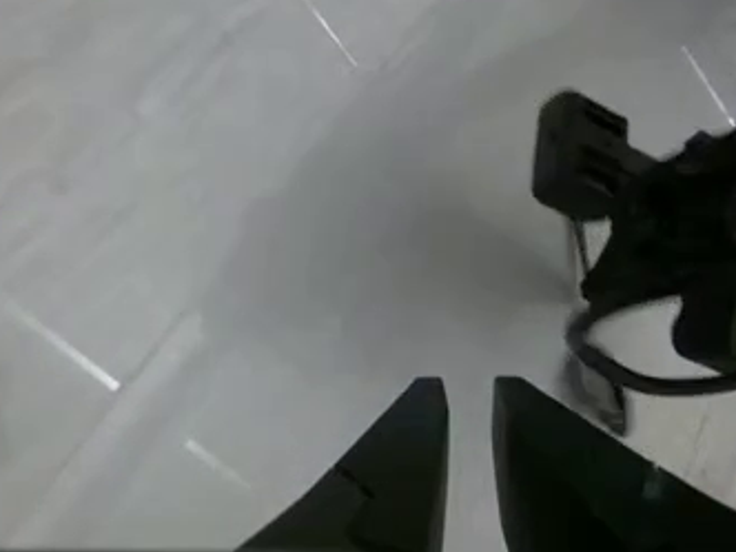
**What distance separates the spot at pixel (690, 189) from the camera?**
0.291m

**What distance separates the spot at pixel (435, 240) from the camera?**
0.338m

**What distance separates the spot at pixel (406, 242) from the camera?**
0.328m

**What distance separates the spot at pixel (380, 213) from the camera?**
0.320m

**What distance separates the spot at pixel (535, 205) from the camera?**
0.382m

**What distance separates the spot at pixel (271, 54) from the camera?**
0.295m

